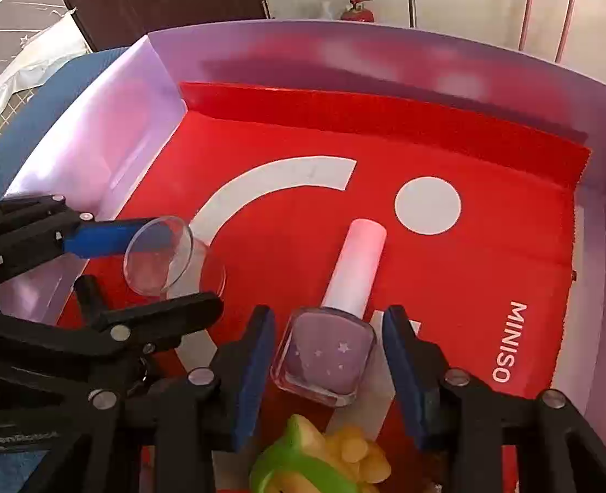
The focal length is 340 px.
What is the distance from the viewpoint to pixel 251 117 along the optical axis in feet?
0.664

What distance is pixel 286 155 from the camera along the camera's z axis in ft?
0.616

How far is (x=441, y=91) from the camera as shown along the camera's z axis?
0.456 feet

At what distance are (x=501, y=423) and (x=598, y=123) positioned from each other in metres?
0.138

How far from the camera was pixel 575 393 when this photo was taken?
0.099 metres

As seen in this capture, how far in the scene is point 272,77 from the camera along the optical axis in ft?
0.590

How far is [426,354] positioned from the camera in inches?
3.45

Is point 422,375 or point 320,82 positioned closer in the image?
point 422,375

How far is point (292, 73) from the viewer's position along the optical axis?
0.562ft

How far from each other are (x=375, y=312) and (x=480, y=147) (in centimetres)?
9.8

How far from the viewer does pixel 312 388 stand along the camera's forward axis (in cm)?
11.5

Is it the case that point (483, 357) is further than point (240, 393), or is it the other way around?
point (483, 357)

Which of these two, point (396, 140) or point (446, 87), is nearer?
point (446, 87)

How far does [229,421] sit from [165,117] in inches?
9.21

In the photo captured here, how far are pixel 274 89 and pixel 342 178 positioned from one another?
0.066 meters

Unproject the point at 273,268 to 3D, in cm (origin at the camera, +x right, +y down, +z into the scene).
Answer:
(-1.4, 1.1, 16.1)

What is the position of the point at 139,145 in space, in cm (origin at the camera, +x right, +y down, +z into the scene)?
(-12.4, -7.3, 22.3)

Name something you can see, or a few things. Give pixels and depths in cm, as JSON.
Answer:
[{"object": "lilac nail polish bottle", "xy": [327, 356], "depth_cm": 11.8}, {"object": "red liner", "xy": [490, 266], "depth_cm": 13.3}]
